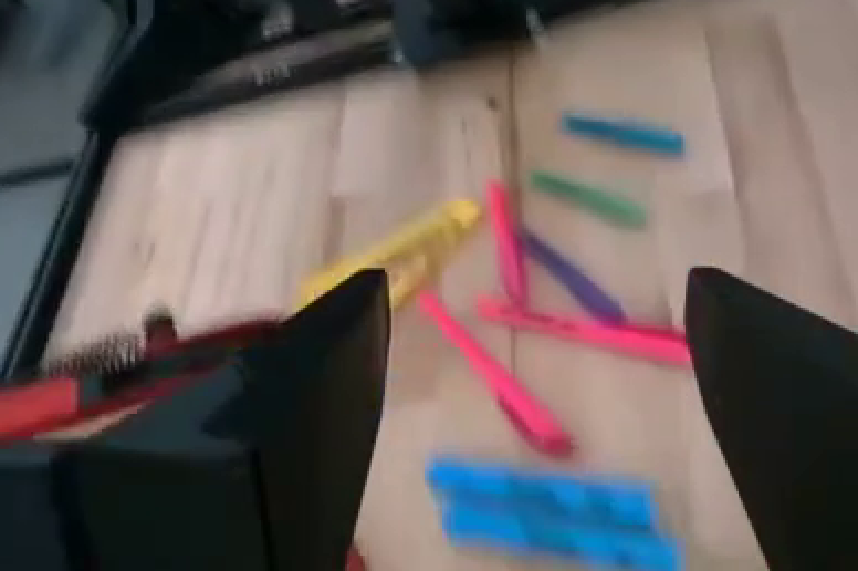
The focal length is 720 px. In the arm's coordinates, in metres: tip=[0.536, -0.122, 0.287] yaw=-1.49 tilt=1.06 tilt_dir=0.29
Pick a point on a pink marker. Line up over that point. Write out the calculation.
Pink marker: at (529, 417)
Going straight down, the gripper lands: below the image
Gap right in the image ≈ -0.082 m
Gap up in the image ≈ 0.087 m
Image right, in the arm's axes = (cos(yaw), sin(yaw)) = (cos(-1.49), sin(-1.49)) = (0.081, -0.997)
Image up, in the arm's axes = (-sin(yaw), cos(yaw)) = (0.997, 0.081)
Move = gap right × image right + gap up × image up = -0.082 × (0.081, -0.997) + 0.087 × (0.997, 0.081) = (0.080, 0.089) m
New position = tip + move = (0.536, -0.122) + (0.080, 0.089) = (0.616, -0.033) m
Length of the move = √(0.080² + 0.089²) = 0.120 m
Lined up to begin with (within 0.02 m)? 0.120 ≥ 0.02, so no
